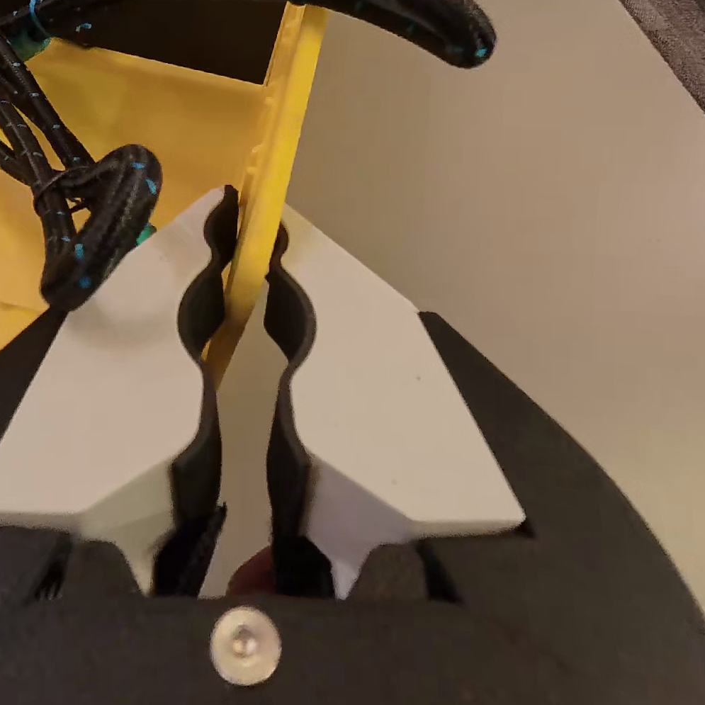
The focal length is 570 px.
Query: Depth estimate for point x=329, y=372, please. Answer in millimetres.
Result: 85 mm
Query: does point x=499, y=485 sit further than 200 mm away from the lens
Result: no
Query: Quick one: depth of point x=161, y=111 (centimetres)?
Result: 21.3 cm
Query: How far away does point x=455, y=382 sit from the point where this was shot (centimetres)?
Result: 8.8 cm
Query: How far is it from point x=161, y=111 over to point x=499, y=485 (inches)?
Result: 8.0 in
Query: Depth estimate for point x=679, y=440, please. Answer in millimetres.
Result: 231 mm
